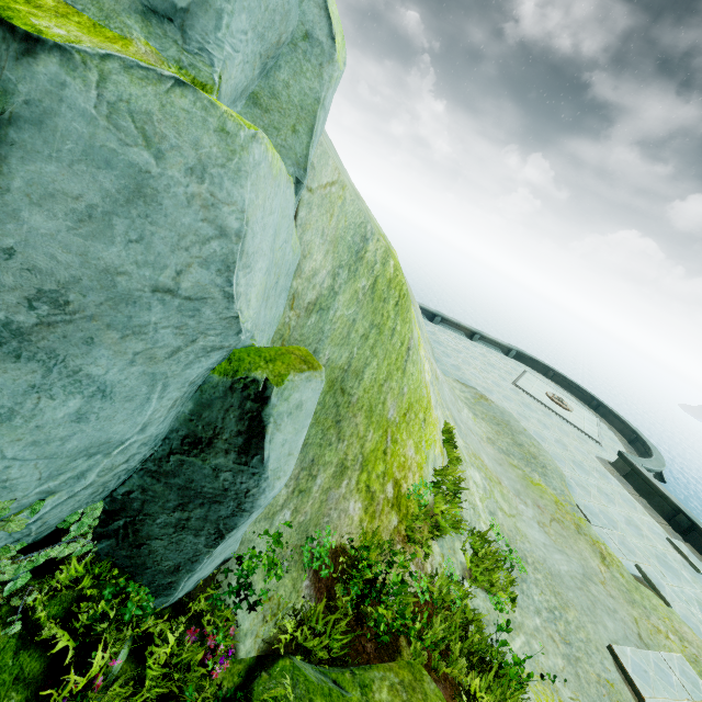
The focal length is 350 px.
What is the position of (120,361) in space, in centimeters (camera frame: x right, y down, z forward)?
(-149, 7, 226)

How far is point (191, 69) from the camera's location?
6.99 feet

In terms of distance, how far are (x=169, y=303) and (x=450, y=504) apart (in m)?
6.28

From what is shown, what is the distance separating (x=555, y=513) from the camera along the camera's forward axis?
10.5 m

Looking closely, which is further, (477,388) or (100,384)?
(477,388)

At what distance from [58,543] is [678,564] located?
18342mm

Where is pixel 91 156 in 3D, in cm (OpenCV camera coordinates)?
(-120, -90, 162)

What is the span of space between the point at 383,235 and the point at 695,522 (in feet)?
61.1

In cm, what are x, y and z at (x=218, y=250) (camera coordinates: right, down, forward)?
(-80, -61, 213)

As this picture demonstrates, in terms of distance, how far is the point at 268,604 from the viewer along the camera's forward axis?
428 cm

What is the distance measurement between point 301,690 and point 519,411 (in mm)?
17782

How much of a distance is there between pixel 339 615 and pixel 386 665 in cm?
71

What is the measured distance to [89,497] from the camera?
292 cm

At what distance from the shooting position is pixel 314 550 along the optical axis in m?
4.59

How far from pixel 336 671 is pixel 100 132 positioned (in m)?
5.19

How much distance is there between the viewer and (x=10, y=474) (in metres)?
2.29

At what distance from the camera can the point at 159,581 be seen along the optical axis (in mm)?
3564

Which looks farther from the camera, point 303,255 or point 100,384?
point 303,255

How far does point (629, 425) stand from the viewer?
24062 mm

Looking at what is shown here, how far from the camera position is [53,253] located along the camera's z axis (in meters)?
1.76

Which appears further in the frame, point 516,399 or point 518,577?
point 516,399

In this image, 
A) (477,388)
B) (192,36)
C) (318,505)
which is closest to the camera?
(192,36)

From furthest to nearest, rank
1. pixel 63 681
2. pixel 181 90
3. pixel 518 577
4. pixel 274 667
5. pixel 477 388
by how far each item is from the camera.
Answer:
pixel 477 388 → pixel 518 577 → pixel 274 667 → pixel 63 681 → pixel 181 90
